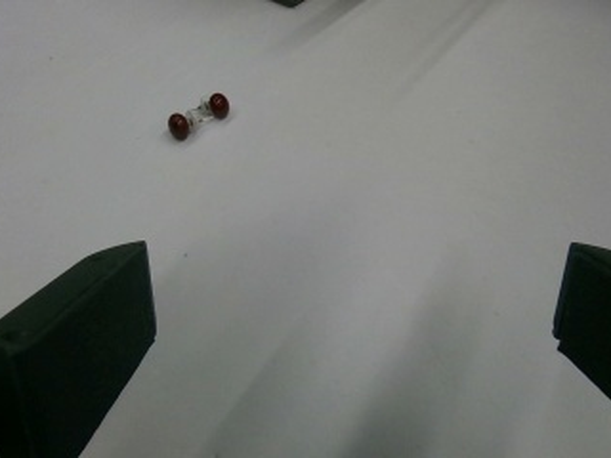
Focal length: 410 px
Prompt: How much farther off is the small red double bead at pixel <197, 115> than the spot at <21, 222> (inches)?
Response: Roughly 1.4 inches.

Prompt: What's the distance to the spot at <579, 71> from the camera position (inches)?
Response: Roughly 9.2 inches.

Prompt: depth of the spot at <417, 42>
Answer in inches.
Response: Roughly 9.6 inches.

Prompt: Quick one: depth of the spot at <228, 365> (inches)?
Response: Roughly 5.2 inches.

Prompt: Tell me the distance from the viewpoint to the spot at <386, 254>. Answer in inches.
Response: Roughly 6.1 inches.

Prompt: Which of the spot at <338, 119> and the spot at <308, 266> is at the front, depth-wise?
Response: The spot at <308, 266>.

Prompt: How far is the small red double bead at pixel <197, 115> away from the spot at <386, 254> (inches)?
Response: Roughly 4.5 inches.

